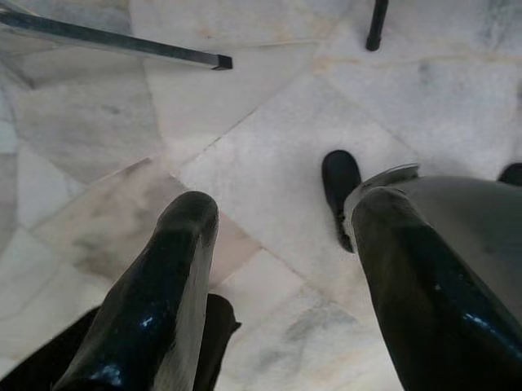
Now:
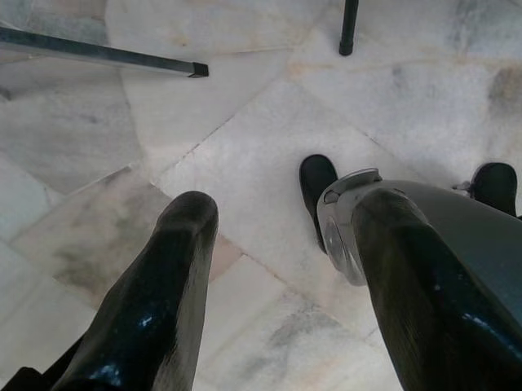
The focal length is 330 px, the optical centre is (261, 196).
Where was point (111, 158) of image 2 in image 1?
[132, 149]
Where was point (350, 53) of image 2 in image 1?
[377, 48]
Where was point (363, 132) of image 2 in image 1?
[387, 129]
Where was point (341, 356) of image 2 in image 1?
[356, 352]
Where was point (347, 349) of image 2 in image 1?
[362, 345]
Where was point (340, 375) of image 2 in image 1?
[355, 370]
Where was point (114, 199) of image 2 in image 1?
[134, 191]
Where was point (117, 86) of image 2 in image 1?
[139, 77]
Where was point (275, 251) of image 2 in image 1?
[294, 246]
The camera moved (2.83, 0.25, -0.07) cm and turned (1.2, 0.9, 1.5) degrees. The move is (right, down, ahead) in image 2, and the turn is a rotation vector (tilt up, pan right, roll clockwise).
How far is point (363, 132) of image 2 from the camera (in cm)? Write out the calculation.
Same point in image 1: (387, 129)
Lens distortion: small
With the camera's turn undone = (387, 129) rotated by (-1.2, -0.9, -1.5) degrees = (379, 133)
Parallax in x = 379 - 363 = 16 px
Pixels from centre = 379 - 261 = 118 px
Depth = (focal length · move right - pixels from centre · move ahead) / parallax = (330 · 2.83 - 118 · (-0.07)) / 16 = (933.9 - (-8.26)) / 16 = 942.16 / 16 = 58.9 cm
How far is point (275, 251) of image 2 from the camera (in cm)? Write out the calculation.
Same point in image 1: (294, 246)
Lens distortion: small
With the camera's turn undone = (294, 246) rotated by (-1.2, -0.9, -1.5) degrees = (290, 252)
Parallax in x = 290 - 275 = 15 px
Pixels from centre = 290 - 261 = 29 px
Depth = (focal length · move right - pixels from centre · move ahead) / parallax = (330 · 2.83 - 29 · (-0.07)) / 15 = (933.9 - (-2.03)) / 15 = 935.93 / 15 = 62.4 cm
